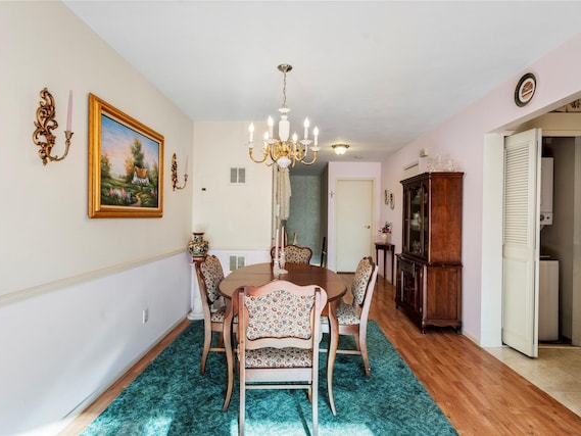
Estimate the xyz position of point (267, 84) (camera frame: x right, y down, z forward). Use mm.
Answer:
(-213, -1208, 2988)

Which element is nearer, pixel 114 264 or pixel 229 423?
pixel 229 423

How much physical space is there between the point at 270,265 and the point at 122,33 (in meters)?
2.27

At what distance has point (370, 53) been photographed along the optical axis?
2440 mm

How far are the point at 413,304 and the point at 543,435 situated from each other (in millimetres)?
2009

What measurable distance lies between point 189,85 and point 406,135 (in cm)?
321

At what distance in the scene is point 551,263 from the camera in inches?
135

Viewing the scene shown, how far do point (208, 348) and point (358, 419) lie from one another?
47.0 inches

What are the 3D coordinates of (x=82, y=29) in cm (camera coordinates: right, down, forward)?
(-131, -119, 207)

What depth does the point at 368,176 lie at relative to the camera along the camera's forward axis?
710cm

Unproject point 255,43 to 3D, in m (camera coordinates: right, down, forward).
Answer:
(-0.24, -1.21, 2.30)

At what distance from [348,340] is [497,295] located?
154 cm

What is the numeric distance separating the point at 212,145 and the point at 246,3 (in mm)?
2523

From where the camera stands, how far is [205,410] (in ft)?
6.81

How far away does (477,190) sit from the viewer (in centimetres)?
343

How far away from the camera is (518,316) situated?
10.3 ft

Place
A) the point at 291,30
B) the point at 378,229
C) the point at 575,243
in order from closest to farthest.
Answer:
the point at 291,30 < the point at 575,243 < the point at 378,229

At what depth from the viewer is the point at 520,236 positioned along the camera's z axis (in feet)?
10.3

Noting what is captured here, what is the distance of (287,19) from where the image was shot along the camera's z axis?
2.03m

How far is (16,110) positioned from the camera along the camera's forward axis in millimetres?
1592

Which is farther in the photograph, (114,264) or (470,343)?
(470,343)

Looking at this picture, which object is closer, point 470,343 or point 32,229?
point 32,229

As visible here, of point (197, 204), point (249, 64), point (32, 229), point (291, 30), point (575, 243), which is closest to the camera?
point (32, 229)
